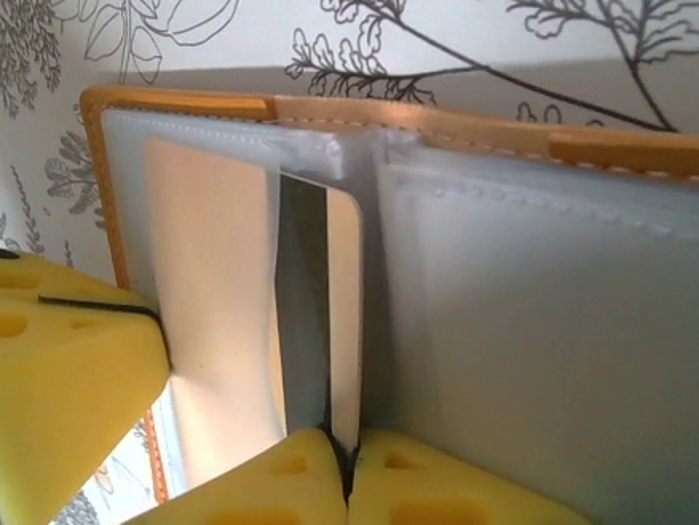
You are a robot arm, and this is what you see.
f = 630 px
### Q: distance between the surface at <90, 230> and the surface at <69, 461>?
Approximately 2.3 inches

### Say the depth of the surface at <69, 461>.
Approximately 4.2 inches

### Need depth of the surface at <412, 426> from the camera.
Approximately 3.4 inches

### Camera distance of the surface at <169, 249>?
Approximately 4.6 inches

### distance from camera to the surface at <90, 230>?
Approximately 5.8 inches

